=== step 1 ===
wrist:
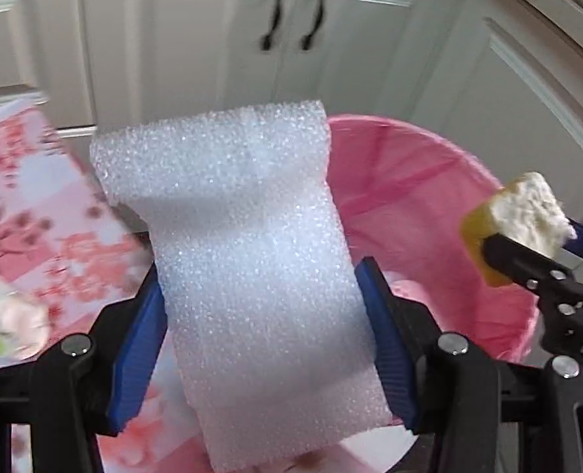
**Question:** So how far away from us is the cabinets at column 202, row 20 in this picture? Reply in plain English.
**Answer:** Somewhere near 0.475 m.

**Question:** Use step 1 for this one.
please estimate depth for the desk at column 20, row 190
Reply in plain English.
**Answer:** Roughly 0.291 m from the viewpoint.

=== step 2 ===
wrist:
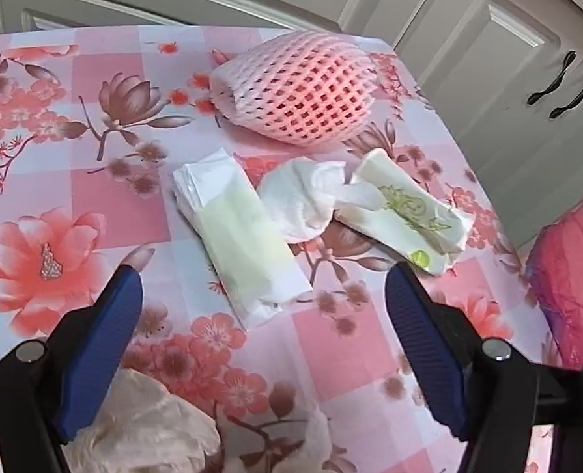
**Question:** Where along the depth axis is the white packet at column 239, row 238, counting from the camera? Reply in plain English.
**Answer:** Its depth is about 0.208 m.

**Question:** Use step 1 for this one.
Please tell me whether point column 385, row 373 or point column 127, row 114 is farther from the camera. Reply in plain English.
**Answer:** That's point column 127, row 114.

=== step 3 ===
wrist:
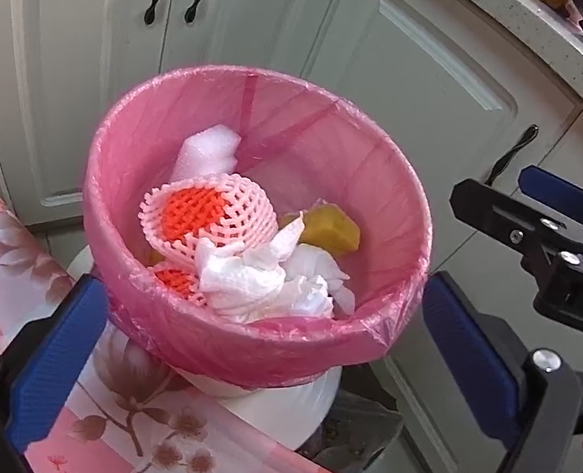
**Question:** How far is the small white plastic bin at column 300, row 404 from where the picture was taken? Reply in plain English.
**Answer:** The depth is 0.383 m.

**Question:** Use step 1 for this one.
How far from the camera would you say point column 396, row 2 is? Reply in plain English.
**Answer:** Roughly 0.538 m from the viewpoint.

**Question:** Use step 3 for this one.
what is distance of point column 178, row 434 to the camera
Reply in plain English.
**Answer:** I'd estimate 0.211 m.

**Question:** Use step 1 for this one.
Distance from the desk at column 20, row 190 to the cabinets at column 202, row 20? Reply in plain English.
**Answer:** I get 0.336 m.

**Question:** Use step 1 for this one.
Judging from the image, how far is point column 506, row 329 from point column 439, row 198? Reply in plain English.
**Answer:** They're about 0.150 m apart.

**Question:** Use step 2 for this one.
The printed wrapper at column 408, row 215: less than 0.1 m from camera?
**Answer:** No

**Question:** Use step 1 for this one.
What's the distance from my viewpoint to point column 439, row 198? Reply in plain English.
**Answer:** 0.367 m.

